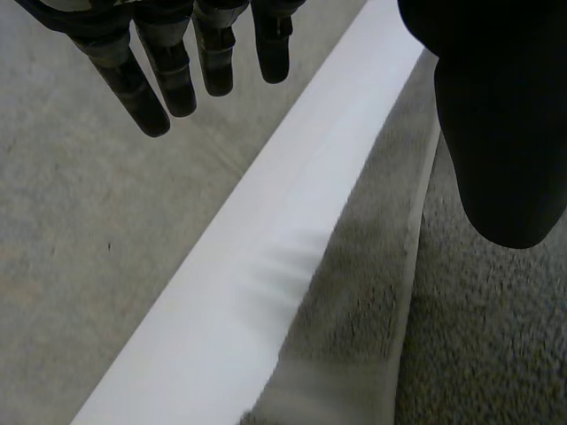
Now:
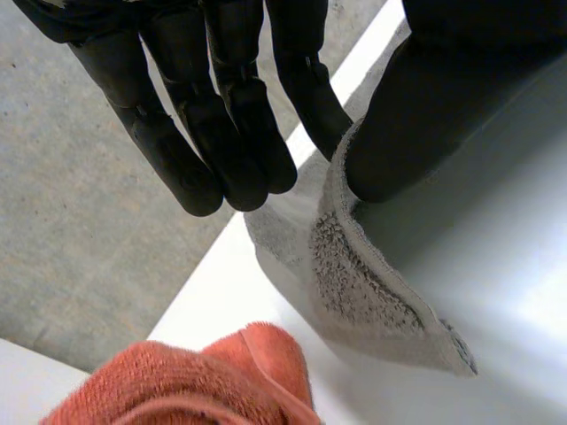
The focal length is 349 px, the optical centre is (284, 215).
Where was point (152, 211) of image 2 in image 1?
[51, 301]
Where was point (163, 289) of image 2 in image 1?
[66, 397]
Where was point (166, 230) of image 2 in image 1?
[70, 323]
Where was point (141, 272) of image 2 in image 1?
[34, 380]
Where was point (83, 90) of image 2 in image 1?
out of view
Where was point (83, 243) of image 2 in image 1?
out of view
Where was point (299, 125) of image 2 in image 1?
[237, 185]
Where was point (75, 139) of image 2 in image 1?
out of view
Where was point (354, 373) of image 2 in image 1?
out of view
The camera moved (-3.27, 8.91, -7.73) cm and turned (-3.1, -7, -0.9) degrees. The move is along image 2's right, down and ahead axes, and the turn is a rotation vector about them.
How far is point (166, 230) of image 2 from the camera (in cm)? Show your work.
In image 1: (70, 323)
Lens distortion: small
Without the rotation = (70, 323) rotated by (3.1, 7, 0.9) degrees = (126, 294)
Parallax in y = 294 - 230 = 64 px
Pixels from centre = 294 - 215 = 79 px
Depth = (focal length × move down - pixels from centre × move ahead) / parallax = (349 × 8.91 - 79 × (-7.73)) / 64 = (3109.59 - (-610.67)) / 64 = 3720.26 / 64 = 58.1 cm
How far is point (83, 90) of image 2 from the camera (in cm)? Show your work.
In image 1: out of view, so can't triangulate
Depth ≈ 50.1 cm
